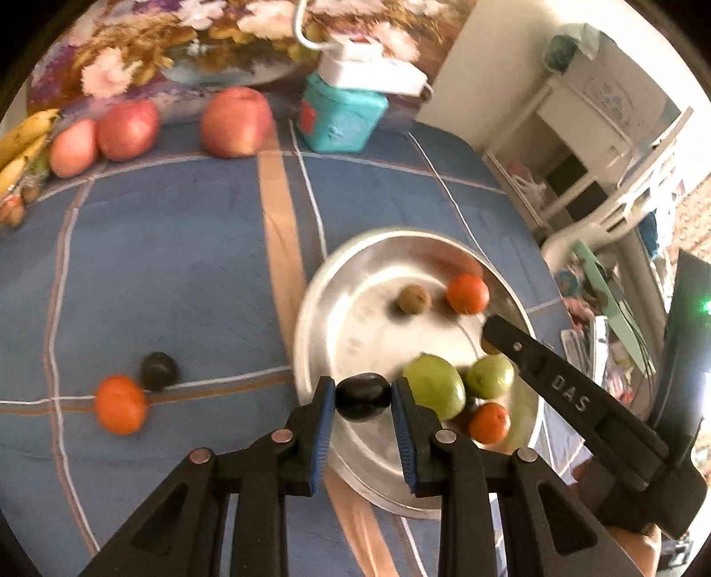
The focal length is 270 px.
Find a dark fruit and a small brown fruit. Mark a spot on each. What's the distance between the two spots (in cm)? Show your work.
Dark fruit: at (361, 395), depth ≈ 11.3 cm
Small brown fruit: at (413, 301), depth ≈ 20.6 cm
Offset across the image ≈ 5.9 cm
Depth offset = 20.6 - 11.3 = 9.3 cm
Total distance = √(offset across the image² + depth offset²) = √(5.9² + 9.3²) = 11.0 cm
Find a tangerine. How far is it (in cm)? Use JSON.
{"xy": [467, 293], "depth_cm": 22.0}
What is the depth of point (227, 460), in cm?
6.7
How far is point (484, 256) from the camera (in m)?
0.298
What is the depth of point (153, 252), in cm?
15.8
